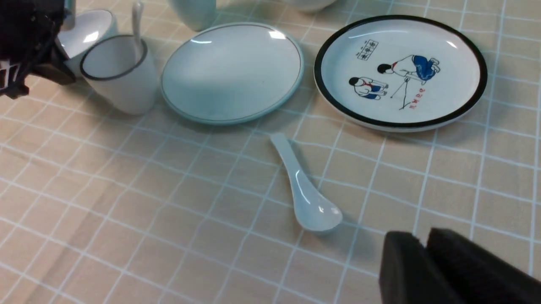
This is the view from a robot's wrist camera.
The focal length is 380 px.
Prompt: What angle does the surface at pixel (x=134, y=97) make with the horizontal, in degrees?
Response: approximately 75 deg

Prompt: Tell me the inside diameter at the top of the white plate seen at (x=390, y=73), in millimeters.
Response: approximately 183 mm

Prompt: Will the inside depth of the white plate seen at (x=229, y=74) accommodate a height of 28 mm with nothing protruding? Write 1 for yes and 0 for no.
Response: 0

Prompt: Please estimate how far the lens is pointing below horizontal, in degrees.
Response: approximately 53 deg

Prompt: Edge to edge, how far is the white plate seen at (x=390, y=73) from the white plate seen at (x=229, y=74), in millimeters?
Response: approximately 16 mm

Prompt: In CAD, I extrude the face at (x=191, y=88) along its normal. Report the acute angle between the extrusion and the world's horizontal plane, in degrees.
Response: approximately 80 deg

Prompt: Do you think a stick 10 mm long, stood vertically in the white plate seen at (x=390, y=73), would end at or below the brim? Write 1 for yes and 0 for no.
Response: 1

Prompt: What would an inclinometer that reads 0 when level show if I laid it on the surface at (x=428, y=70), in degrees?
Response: approximately 1 deg

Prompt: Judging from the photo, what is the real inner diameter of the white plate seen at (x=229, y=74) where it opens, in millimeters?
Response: approximately 165 mm

